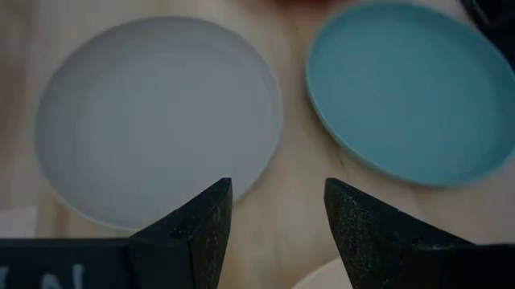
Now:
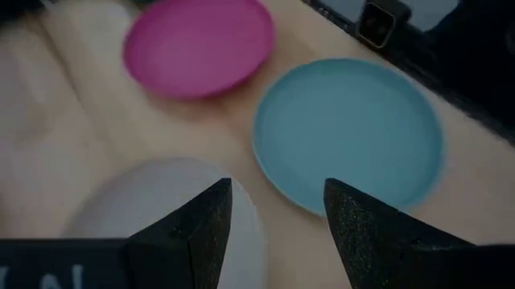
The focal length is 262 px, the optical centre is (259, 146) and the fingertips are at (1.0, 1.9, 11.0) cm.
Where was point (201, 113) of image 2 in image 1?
[265, 8]
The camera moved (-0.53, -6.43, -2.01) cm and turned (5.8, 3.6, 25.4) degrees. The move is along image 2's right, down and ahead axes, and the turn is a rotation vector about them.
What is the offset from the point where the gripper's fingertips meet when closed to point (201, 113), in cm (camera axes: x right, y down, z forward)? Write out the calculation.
Match in image 1: (265, 8)
Lens distortion: small
Corrected for the turn = (265, 8) rotated by (-5.8, -3.6, -25.4) degrees = (197, 52)
Shift in y = 52 − 113 = -61 px
Pixels from centre = 52 − 146 = -94 px
Depth = (focal length × move down − pixels from centre × move ahead) ÷ shift = (262 × (-6.43) − (-94) × (-2.01)) ÷ (-61) = (-1684.66 − 188.94) ÷ (-61) = -1873.6 ÷ (-61) = 30.7 cm
Right of the camera = (x − centre x) × depth ÷ focal length = (201 − 259) × 30.7 ÷ 262 = -6.8 cm
Down from the camera = (y − centre y) × depth ÷ focal length = (113 − 146) × 30.7 ÷ 262 = -3.9 cm
Offset = (right, down, depth) − fingertips = (-6.8, -3.9, 30.7) − (1.0, 1.9, 11.0) = (-7.8, -5.8, 19.7) cm
Between the fingers? no
